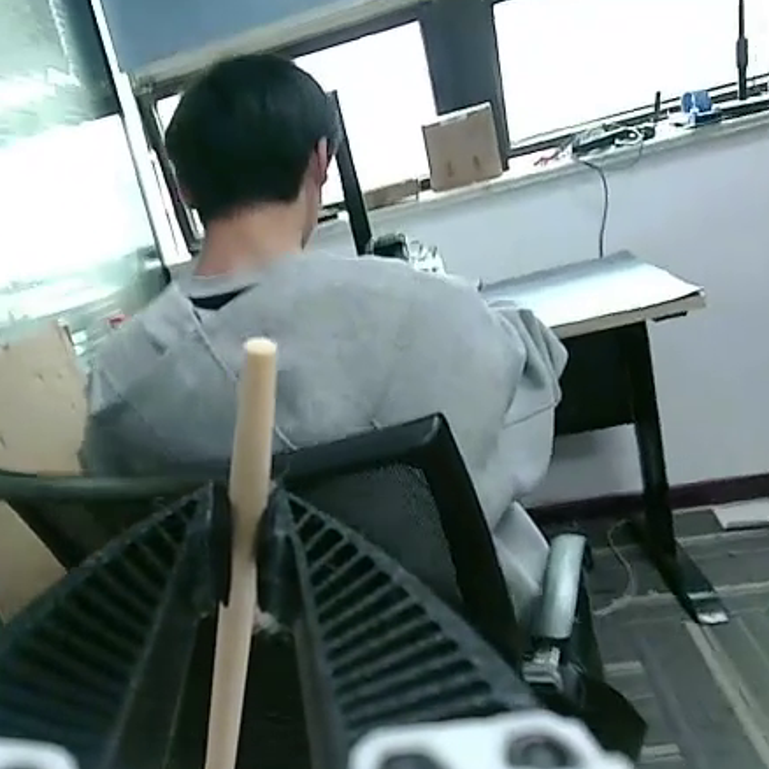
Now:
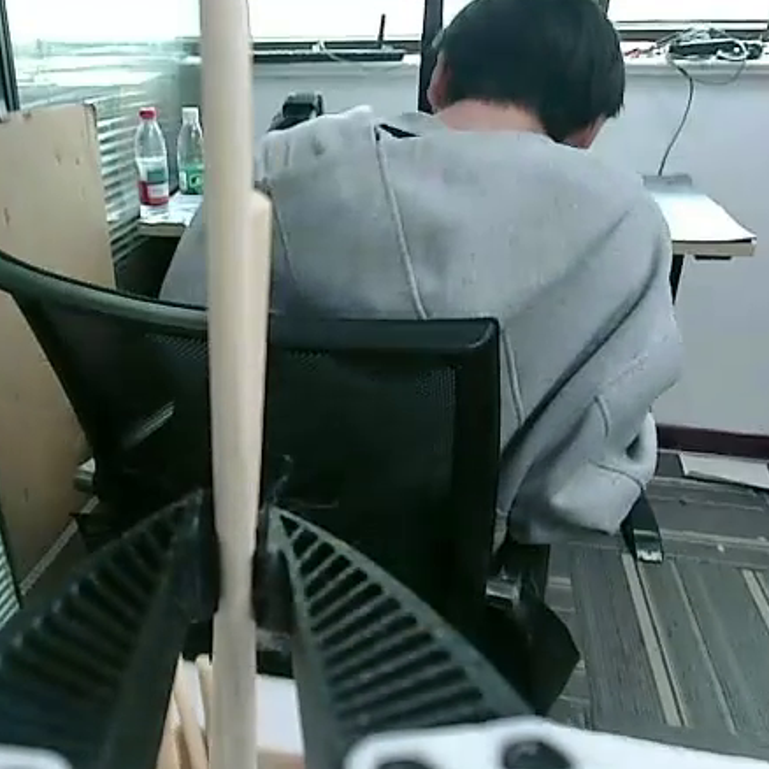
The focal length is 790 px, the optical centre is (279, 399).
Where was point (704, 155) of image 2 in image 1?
[637, 230]
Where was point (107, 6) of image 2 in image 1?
[64, 239]
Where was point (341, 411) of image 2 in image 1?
hidden
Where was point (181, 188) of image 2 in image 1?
hidden
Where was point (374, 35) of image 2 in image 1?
hidden
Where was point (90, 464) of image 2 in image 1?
hidden
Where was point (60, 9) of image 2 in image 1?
[22, 253]
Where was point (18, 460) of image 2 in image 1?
hidden
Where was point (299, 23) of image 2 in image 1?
hidden
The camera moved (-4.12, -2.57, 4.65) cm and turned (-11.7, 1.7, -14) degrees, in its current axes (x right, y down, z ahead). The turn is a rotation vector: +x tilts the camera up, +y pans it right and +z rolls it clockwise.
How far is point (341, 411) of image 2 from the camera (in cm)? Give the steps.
In image 1: hidden, so can't triangulate
Depth ≈ 66.7 cm
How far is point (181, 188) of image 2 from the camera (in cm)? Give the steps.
In image 1: hidden, so can't triangulate
Depth ≈ 175.9 cm
